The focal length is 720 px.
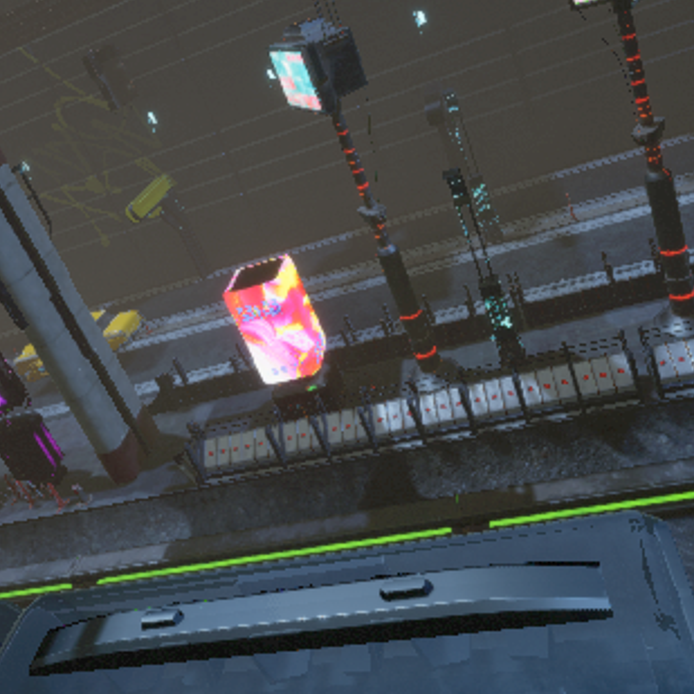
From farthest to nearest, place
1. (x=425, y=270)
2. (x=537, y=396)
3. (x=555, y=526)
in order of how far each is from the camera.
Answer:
1. (x=425, y=270)
2. (x=537, y=396)
3. (x=555, y=526)

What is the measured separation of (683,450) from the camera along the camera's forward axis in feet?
51.9

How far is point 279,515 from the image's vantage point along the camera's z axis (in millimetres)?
18370

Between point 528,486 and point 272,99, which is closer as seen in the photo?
point 528,486

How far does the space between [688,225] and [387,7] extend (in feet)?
42.4

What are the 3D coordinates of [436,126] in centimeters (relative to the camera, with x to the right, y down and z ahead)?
(332, -841, 2660)

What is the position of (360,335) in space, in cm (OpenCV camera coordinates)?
(31, -44, 2076)

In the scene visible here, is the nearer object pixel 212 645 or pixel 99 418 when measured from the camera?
pixel 212 645

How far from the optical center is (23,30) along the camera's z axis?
27.7m

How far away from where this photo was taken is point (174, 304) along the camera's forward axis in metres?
30.6

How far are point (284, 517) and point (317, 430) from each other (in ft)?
8.02

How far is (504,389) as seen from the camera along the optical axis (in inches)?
676

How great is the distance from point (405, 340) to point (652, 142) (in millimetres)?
8288

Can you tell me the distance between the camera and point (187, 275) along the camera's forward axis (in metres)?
32.8

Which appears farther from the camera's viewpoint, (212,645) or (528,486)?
(528,486)

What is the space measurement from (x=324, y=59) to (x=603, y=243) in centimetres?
1187

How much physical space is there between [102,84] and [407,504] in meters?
19.0

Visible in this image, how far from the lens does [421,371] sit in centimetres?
1947

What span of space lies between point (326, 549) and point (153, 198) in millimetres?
17200

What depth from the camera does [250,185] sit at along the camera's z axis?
29.7 meters

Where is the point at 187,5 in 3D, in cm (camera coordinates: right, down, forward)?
(-617, -1318, 2585)

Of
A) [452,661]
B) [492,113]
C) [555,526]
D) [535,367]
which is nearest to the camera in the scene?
[452,661]

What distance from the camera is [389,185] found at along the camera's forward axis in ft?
96.8
